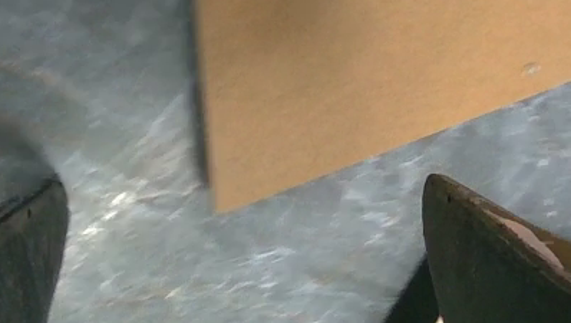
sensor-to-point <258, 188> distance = 7.3 inches
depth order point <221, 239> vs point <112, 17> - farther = point <221, 239>
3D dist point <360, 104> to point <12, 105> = 3.9 inches
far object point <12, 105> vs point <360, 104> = point <360, 104>
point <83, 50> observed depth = 5.3 inches
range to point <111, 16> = 5.3 inches
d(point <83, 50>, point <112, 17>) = 0.4 inches
